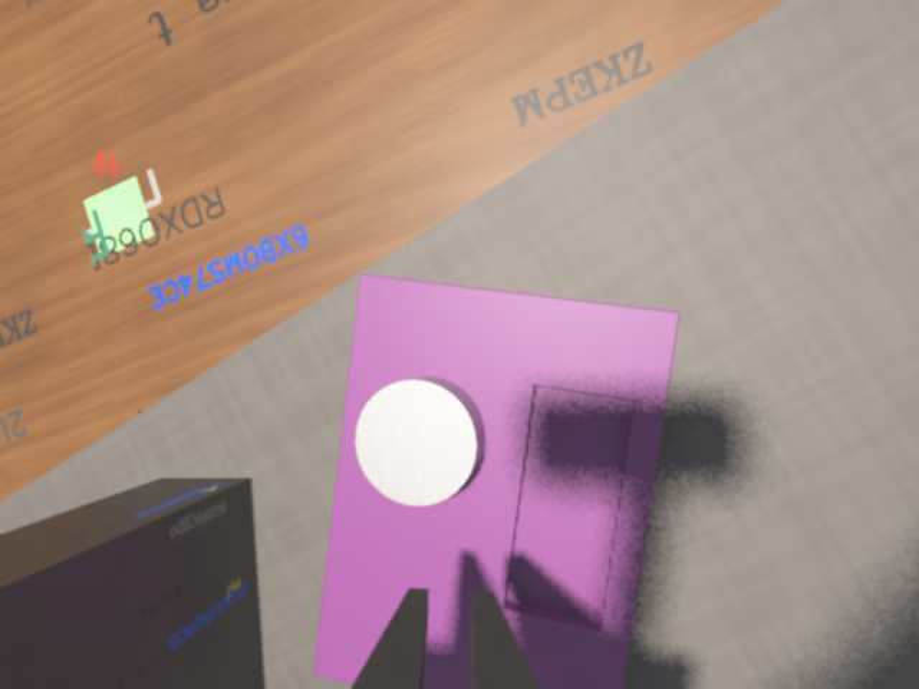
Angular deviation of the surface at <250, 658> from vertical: 0°
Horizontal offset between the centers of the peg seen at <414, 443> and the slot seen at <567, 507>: 53mm
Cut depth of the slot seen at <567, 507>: 6mm
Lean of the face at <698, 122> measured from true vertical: 90°
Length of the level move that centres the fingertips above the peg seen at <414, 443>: 40mm
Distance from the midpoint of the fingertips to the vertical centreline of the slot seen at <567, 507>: 30mm
